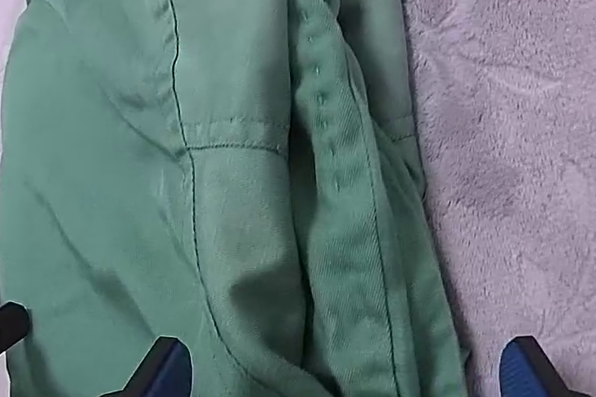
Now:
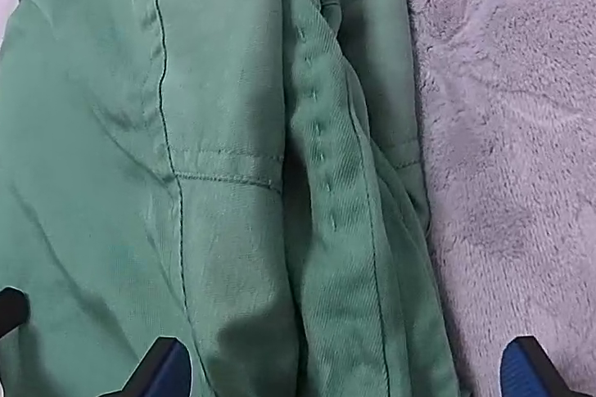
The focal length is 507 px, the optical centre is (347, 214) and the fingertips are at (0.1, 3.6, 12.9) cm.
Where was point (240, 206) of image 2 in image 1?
[251, 169]
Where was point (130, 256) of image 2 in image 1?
[141, 234]
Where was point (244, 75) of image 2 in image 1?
[253, 52]
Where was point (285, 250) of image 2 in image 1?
[292, 211]
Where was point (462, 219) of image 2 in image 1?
[456, 184]
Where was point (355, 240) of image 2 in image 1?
[357, 198]
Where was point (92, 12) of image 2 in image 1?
[104, 7]
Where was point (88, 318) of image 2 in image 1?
[98, 297]
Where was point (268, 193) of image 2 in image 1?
[277, 158]
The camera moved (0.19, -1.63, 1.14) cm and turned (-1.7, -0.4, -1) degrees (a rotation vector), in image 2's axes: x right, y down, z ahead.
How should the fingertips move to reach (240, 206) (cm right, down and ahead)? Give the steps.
In image 1: (251, 169)
Lens distortion: small
Corrected for the turn = (251, 169) rotated by (1.7, 0.4, 1) degrees = (255, 152)
Shift in y = 152 - 206 = -54 px
Pixels from centre = 152 - 214 = -62 px
Depth = (focal length × move down - pixels from centre × move ahead) / shift = (507 × (-1.63) - (-62) × 1.14) / (-54) = (-826.41 - (-70.68)) / (-54) = -755.73 / (-54) = 14.0 cm
Right of the camera = (x - centre x) × depth / focal length = (240 - 347) × 14.0 / 507 = -3.0 cm
Down from the camera = (y - centre y) × depth / focal length = (206 - 214) × 14.0 / 507 = -0.2 cm
Offset = (right, down, depth) - fingertips = (-3.0, -0.2, 14.0) - (0.1, 3.6, 12.9) = (-3.1, -3.8, 1.1) cm
If I closed now, would that point be between the fingertips? no
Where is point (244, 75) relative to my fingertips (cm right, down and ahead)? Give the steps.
In image 1: (253, 52)
Lens distortion: too large to triangulate
Estimated depth ≈ 14.3 cm
Right of the camera ≈ -3.0 cm
Down from the camera ≈ -4.1 cm
Offset = (right, down, depth) - fingertips = (-3.0, -4.1, 14.3) - (0.1, 3.6, 12.9) = (-3.1, -7.7, 1.4) cm
If I closed now, would that point be between the fingertips? no
